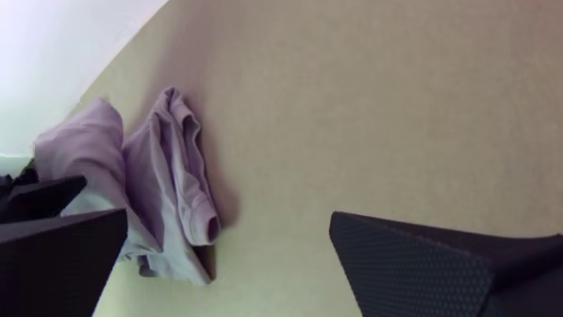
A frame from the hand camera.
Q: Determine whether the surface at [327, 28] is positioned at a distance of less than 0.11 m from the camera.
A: No
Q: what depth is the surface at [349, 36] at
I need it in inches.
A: 8.9 in
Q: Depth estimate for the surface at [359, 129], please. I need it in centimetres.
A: 22.6 cm
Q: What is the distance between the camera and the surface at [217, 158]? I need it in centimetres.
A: 32.1 cm
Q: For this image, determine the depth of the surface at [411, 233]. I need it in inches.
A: 2.8 in
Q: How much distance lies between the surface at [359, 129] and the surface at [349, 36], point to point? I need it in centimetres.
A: 6.9 cm
